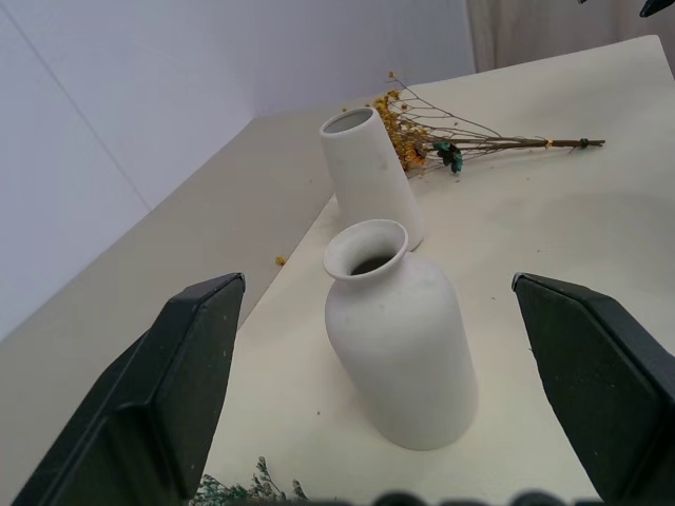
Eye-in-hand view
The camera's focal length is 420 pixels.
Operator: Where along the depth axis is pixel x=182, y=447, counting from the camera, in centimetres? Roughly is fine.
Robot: approx. 7 centimetres
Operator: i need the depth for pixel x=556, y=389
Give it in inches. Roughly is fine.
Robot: approx. 3 inches
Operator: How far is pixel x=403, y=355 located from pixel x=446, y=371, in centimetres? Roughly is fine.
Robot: approx. 4 centimetres
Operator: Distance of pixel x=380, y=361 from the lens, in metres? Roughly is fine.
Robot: approx. 0.22 metres
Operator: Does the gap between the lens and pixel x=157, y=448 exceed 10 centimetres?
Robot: no
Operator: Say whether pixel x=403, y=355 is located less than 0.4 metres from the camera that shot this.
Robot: yes
